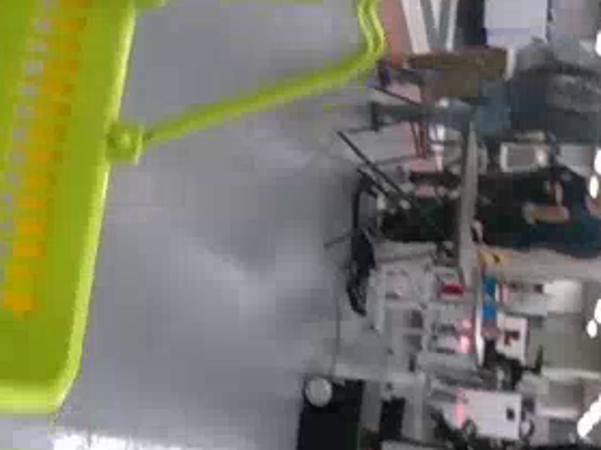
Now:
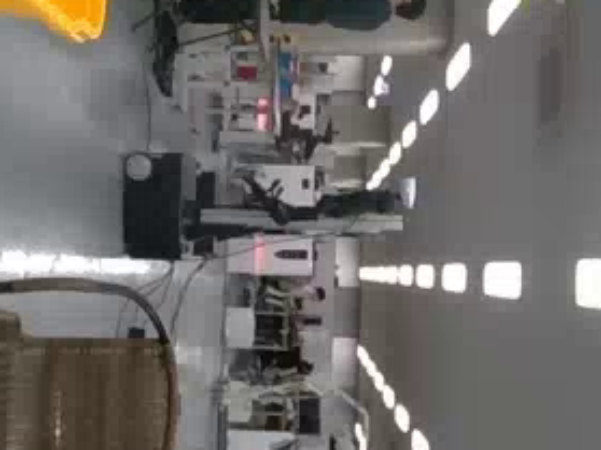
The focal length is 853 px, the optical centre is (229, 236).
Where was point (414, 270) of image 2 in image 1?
out of view
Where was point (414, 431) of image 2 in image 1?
out of view
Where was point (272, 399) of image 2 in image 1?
out of view
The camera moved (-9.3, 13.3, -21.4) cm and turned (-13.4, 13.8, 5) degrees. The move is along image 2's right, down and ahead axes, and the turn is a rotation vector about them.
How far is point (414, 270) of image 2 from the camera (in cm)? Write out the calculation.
Match in image 1: out of view, so can't triangulate
Estimated depth ≈ 846.6 cm
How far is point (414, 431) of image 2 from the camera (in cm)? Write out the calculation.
Match in image 1: out of view, so can't triangulate
Estimated depth ≈ 875.7 cm
